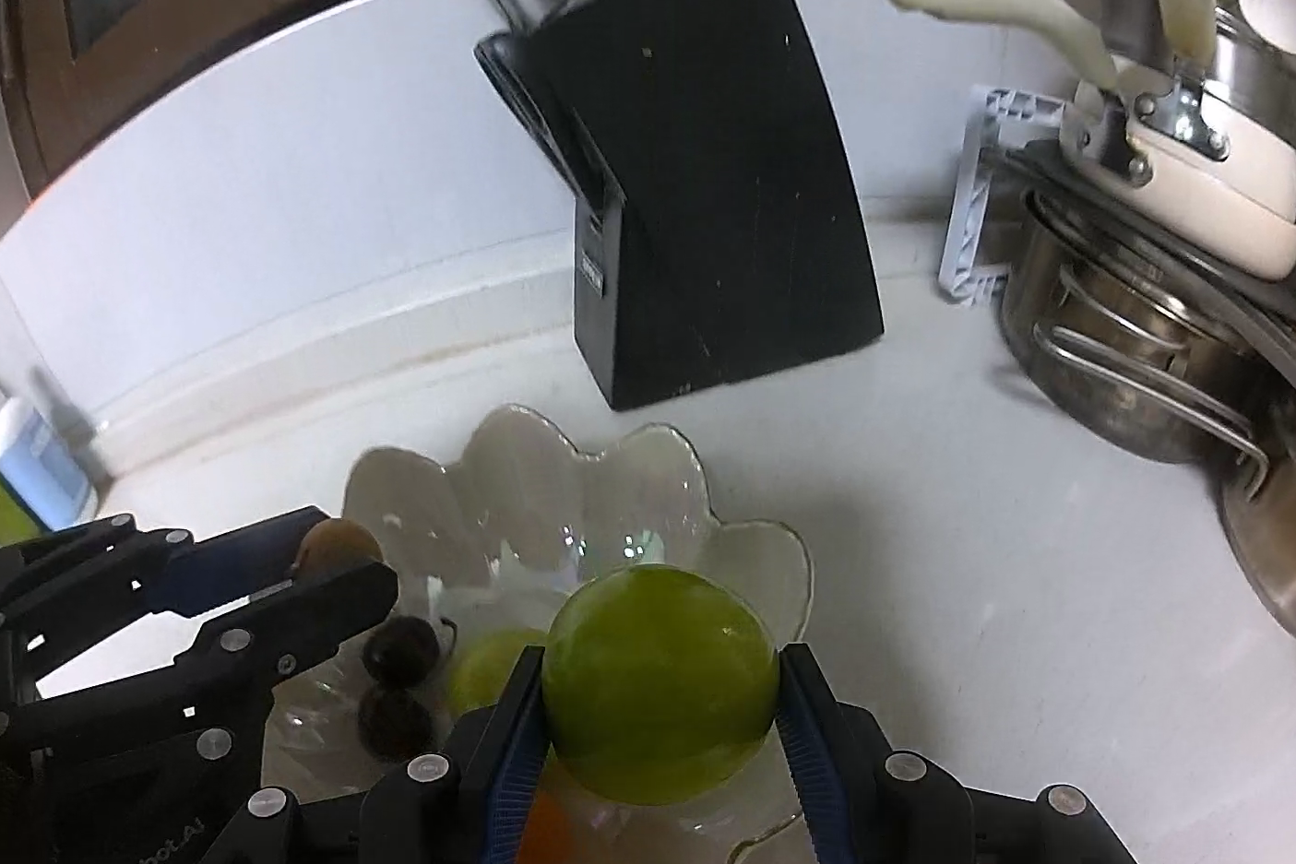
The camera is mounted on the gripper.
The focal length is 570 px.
Horizontal move in the image needed to bring the bowl at pixel (489,538) to the black knife block at pixel (719,259): right.
the green apple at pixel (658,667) is the destination; in depth from the camera, the black knife block at pixel (719,259) goes closer
With the bowl at pixel (489,538) as reference, camera depth of the green apple: closer.
Vertical direction in the photo, the black knife block at pixel (719,259) to the green apple: down.
